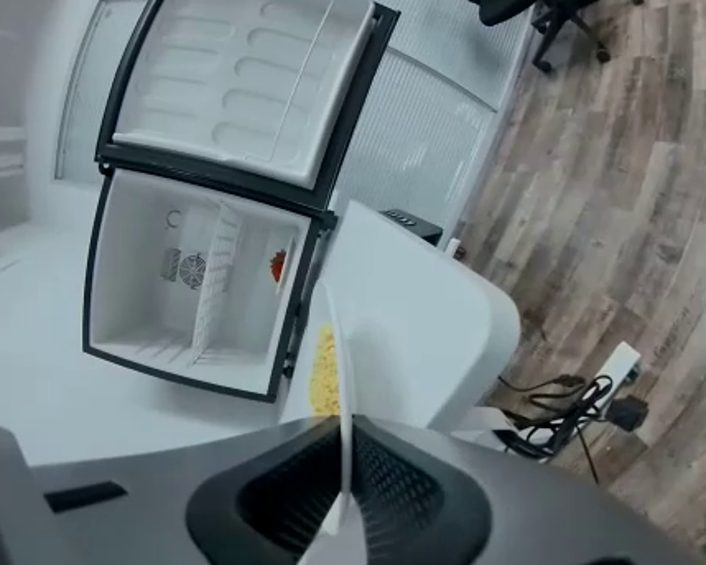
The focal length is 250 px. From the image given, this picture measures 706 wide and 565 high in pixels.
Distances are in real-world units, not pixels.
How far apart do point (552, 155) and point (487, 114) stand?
1.772 ft

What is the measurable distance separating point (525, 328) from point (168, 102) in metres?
1.157

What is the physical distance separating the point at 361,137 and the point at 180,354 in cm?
113.8

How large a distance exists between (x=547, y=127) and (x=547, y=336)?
92.5 centimetres

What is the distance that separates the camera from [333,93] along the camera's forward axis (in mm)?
354

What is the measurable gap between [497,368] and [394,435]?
4.6 centimetres

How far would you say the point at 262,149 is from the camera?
0.381 m

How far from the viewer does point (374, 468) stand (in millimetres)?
81

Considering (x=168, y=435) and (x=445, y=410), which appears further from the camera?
(x=168, y=435)

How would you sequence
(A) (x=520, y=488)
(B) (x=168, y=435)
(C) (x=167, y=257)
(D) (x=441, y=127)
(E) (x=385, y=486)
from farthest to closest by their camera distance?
(D) (x=441, y=127)
(C) (x=167, y=257)
(B) (x=168, y=435)
(E) (x=385, y=486)
(A) (x=520, y=488)

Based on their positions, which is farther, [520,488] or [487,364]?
[487,364]

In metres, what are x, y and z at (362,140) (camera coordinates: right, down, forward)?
(0.047, -0.677, 1.106)

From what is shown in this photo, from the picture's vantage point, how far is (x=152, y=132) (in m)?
0.326

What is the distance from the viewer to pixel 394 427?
0.300 ft

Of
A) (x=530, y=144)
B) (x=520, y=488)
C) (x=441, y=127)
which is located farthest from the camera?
(x=441, y=127)

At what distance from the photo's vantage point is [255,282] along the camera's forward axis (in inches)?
25.90

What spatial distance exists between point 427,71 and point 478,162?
55.4 centimetres

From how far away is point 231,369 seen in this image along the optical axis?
0.519 m

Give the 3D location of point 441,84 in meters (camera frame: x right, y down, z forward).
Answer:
(0.463, -1.043, 1.083)

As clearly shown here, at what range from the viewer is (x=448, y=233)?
4.311 feet

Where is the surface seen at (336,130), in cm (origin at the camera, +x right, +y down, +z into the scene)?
(-2.7, -25.6, 38.6)

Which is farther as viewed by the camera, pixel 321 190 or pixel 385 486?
pixel 321 190

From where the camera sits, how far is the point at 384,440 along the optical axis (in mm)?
80
